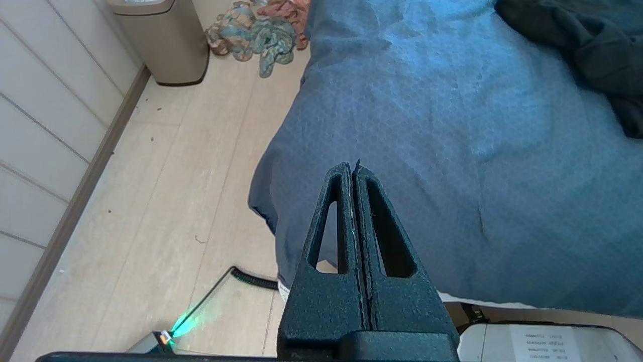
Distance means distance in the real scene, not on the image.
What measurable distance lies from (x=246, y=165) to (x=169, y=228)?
0.301m

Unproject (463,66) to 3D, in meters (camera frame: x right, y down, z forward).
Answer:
(0.139, -0.117, 0.319)

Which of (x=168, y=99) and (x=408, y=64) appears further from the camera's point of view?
(x=168, y=99)

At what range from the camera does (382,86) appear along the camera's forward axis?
316mm

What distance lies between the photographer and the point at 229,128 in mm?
1128

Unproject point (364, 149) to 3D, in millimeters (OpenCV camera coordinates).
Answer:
(41, -35, 315)

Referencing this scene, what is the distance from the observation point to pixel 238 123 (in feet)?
3.723

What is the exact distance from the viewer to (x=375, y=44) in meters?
0.331

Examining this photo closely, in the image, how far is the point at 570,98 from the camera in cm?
30.6

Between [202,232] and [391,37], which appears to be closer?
[391,37]

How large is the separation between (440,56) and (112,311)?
3.287 feet

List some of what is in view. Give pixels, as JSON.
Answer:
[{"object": "garment", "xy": [578, 46]}]

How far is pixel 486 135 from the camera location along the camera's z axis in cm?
30.1

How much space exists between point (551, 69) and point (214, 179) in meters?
0.927

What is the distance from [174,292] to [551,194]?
90.9 centimetres

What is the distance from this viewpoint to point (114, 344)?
0.849 m

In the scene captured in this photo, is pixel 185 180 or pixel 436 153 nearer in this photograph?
pixel 436 153

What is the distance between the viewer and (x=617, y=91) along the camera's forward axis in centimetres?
30.3
